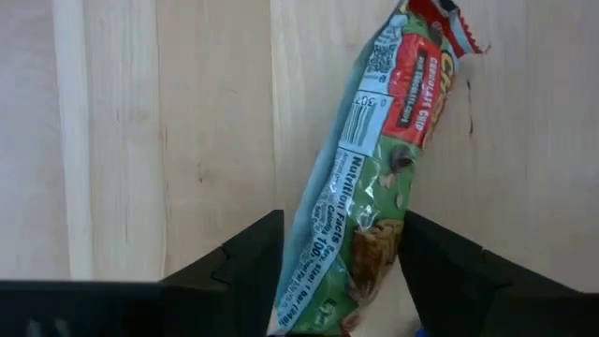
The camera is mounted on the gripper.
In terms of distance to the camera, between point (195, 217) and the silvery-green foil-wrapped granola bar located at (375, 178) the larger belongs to point (195, 217).
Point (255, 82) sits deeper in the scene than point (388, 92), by 4 centimeters.
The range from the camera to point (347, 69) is 12 centimeters.
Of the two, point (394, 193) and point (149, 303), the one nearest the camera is point (149, 303).
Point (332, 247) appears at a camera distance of 9 centimeters.
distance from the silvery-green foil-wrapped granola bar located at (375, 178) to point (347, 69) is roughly 5 centimeters
